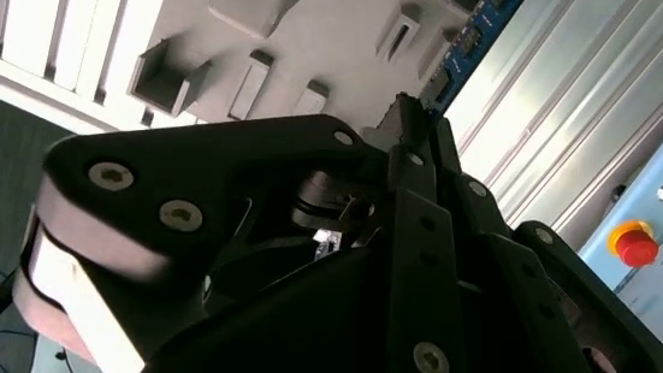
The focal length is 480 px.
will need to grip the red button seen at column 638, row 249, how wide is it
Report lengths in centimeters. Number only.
2.9
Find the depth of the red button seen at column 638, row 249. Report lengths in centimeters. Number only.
37.1
